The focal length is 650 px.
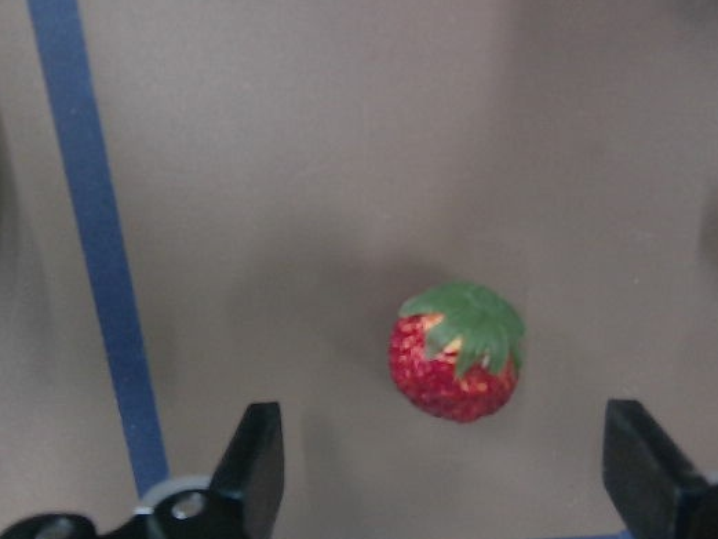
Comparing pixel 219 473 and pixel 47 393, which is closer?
pixel 219 473

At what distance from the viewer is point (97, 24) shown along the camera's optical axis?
0.13 m

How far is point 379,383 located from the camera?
172mm

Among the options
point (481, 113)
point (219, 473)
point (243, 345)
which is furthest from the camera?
point (243, 345)

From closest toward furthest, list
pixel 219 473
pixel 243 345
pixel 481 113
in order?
pixel 219 473 → pixel 481 113 → pixel 243 345

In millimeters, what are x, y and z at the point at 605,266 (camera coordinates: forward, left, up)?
(158, -62, 1)

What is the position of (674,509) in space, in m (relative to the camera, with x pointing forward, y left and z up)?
(0.114, -0.058, -0.044)

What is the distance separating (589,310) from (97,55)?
129 mm

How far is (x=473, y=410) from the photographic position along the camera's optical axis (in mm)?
145

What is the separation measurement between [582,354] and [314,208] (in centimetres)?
8.1

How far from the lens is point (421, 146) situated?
145mm

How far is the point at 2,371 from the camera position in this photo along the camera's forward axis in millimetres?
167

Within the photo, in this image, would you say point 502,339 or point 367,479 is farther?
point 367,479

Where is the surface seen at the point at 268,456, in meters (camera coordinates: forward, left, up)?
(0.150, 0.021, -0.043)

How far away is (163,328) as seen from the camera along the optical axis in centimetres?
16.3

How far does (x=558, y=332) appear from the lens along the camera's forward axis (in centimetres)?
16.6

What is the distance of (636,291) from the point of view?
16.1cm

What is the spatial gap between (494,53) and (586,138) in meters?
0.03

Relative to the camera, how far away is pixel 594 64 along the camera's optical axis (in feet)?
0.45

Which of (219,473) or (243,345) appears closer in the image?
(219,473)

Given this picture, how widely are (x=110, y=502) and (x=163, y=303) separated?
0.07 metres

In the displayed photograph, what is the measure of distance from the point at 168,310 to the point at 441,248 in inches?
2.70

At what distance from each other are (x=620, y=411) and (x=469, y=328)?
0.147ft
